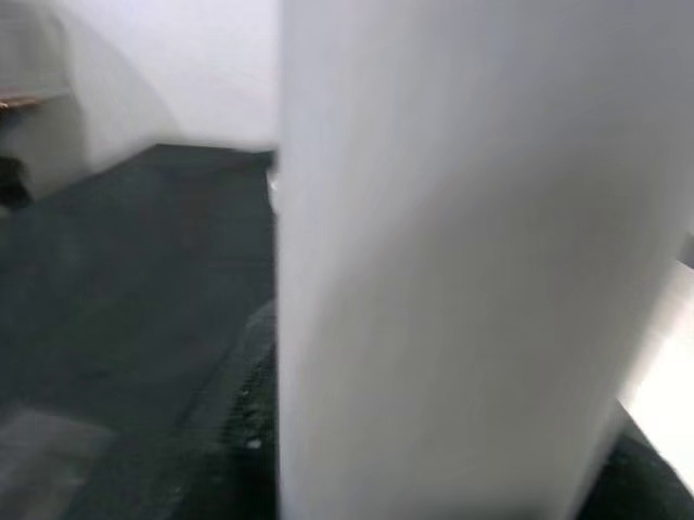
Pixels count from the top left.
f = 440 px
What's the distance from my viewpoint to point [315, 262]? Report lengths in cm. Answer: 6.0cm.
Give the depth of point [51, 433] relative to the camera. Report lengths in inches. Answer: 8.8in.
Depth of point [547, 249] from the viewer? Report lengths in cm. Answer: 5.2cm.
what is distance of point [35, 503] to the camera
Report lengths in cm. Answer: 19.3cm.
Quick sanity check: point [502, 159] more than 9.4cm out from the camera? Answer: No.
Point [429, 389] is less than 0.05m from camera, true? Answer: No.
